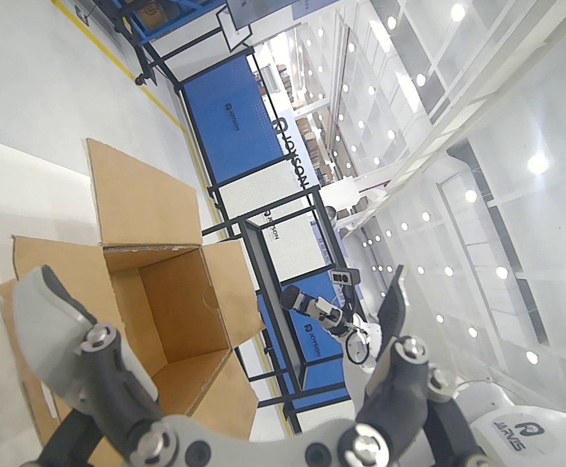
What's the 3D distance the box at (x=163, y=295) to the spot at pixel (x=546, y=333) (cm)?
Roughly 582.5 centimeters
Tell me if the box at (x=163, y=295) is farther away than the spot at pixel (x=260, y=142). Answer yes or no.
No
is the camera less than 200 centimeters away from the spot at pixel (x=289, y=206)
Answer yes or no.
No
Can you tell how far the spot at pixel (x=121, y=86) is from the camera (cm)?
Roughly 217.8 centimeters
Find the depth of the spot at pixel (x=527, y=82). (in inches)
Roughly 154.8 inches
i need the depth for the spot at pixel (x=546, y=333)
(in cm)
Roughly 426.5 centimeters
